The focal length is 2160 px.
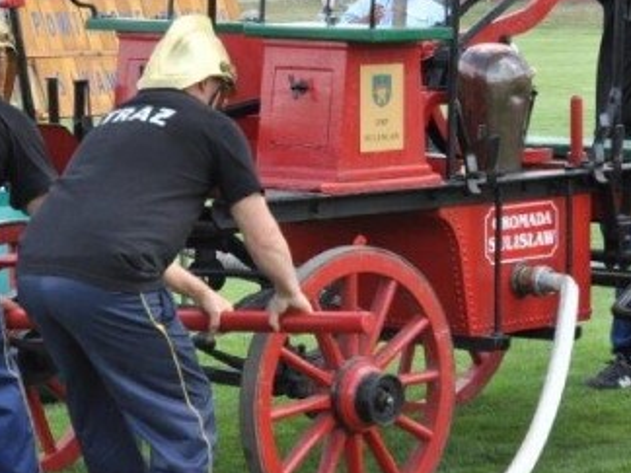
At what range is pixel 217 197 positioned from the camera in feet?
20.4

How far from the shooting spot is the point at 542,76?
2842 centimetres

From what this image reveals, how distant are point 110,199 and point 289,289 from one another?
0.56 meters

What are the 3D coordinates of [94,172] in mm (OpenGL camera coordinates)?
(-600, 175, -5887)

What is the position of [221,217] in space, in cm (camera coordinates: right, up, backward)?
(-28, 6, -641)

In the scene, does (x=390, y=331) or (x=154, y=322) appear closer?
(x=154, y=322)

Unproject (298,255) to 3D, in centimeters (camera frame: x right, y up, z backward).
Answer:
(-5, -6, -707)

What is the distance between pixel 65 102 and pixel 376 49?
3.13 m

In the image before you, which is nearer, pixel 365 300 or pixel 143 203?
pixel 143 203

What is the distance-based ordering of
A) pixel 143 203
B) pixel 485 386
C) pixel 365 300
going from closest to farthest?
1. pixel 143 203
2. pixel 365 300
3. pixel 485 386

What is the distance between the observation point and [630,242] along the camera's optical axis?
8.01m

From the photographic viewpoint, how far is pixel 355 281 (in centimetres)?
658

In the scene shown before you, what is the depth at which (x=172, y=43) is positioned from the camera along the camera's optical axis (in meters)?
6.01

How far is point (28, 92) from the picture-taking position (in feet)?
24.4

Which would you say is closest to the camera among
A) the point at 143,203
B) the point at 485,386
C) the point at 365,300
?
the point at 143,203

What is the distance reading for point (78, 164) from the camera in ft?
19.5

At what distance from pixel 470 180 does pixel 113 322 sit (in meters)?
1.60

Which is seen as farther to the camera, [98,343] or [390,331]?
[390,331]

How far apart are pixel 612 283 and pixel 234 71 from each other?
1.97 metres

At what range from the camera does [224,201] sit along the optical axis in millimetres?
5962

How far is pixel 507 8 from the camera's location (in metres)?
7.44

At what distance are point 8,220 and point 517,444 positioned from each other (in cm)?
201

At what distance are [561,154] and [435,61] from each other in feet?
3.28
